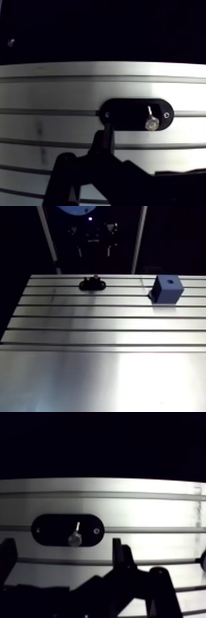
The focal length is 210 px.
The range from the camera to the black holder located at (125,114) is 28.8 centimetres.
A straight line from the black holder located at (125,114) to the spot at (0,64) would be 21.6 centimetres long.
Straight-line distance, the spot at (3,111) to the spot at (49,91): 9.4 centimetres.
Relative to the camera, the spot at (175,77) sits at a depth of 29.1 centimetres.
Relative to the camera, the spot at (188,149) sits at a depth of 29.7 centimetres.
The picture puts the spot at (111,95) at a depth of 29.8 centimetres.
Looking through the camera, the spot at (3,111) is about 32.4 centimetres away.
